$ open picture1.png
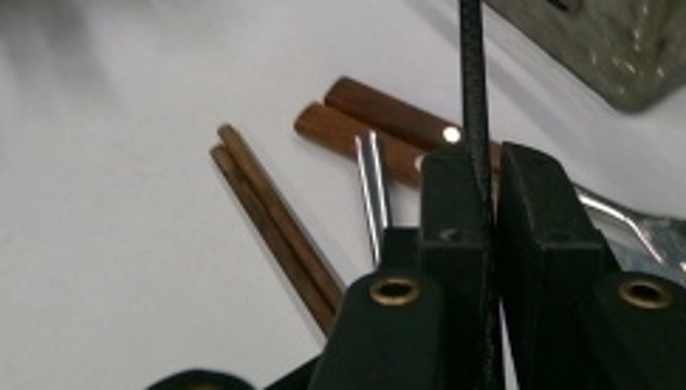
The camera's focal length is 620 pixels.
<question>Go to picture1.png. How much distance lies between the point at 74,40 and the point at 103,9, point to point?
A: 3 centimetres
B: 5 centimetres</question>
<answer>A</answer>
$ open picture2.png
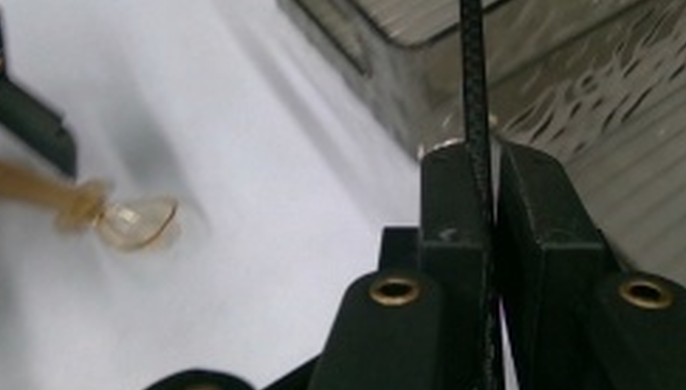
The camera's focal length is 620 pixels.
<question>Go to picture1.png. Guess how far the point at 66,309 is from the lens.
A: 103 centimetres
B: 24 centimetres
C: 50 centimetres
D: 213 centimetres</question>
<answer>B</answer>
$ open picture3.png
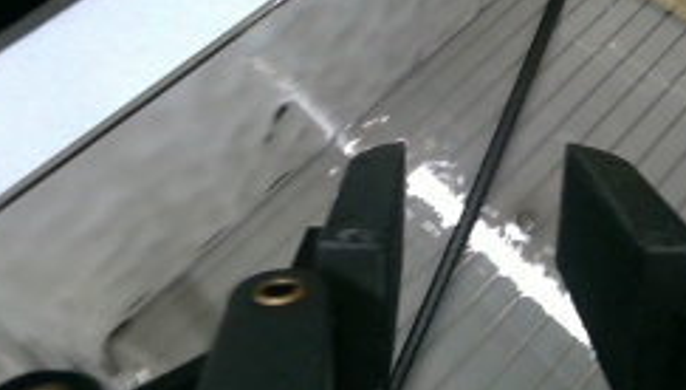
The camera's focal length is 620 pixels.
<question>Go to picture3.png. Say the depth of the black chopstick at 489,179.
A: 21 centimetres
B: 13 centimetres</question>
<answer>A</answer>
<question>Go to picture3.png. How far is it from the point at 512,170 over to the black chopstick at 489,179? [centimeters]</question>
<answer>1 centimetre</answer>
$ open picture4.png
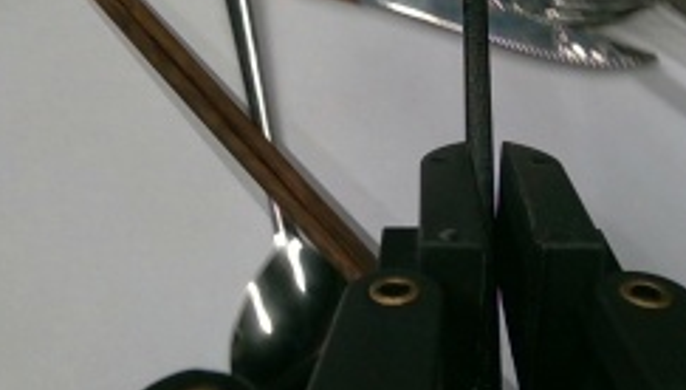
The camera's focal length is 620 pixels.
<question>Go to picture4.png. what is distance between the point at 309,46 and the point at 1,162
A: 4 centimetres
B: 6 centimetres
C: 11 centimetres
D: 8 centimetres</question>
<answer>C</answer>
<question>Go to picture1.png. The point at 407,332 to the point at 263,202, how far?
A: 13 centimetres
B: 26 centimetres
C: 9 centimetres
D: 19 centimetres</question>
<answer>D</answer>
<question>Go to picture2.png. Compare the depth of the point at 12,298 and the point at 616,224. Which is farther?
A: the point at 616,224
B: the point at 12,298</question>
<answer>B</answer>
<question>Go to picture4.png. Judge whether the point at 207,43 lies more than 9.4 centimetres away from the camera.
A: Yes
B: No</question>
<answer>A</answer>
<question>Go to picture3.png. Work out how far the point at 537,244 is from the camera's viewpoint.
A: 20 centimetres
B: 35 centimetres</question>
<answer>A</answer>
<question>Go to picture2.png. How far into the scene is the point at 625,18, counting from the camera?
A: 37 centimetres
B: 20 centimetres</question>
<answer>B</answer>
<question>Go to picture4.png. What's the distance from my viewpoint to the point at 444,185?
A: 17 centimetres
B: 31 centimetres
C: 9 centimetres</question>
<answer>C</answer>
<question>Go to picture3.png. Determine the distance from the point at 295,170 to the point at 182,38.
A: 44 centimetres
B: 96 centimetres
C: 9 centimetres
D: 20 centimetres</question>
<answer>C</answer>
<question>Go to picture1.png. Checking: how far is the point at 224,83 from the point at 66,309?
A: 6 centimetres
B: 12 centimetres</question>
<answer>B</answer>
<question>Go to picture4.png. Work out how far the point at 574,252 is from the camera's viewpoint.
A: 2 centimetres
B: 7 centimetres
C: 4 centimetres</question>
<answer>B</answer>
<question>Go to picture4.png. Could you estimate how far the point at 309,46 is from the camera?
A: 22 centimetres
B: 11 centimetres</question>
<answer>A</answer>
